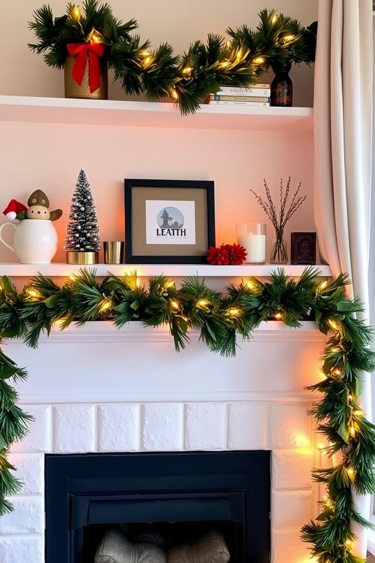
(1) How far does the camera sit from the red ribbon bow near (82,62)?
Solution: The red ribbon bow near (82,62) sits about 1.98 m away.
(2) Distance of the gold textured vase near (85,84) from camera < 3 m?
Solution: yes
(3) How long would a straight line from point (302,41) to the gold textured vase near (85,84) be?
Solution: The distance is about 0.74 m.
(4) Q: distance between point (166,475) and the red ribbon bow near (82,62)?
Solution: ~1.41 m
